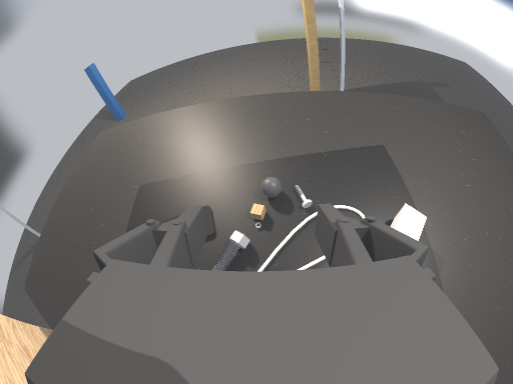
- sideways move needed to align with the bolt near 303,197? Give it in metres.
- right by 0.082 metres
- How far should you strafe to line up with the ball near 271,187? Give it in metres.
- right by 0.021 metres
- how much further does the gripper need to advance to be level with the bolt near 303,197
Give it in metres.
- 0.244 metres
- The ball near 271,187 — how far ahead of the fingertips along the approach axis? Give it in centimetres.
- 24.9 centimetres
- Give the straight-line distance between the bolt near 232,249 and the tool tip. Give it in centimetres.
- 23.3 centimetres
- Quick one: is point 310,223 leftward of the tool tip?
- nope
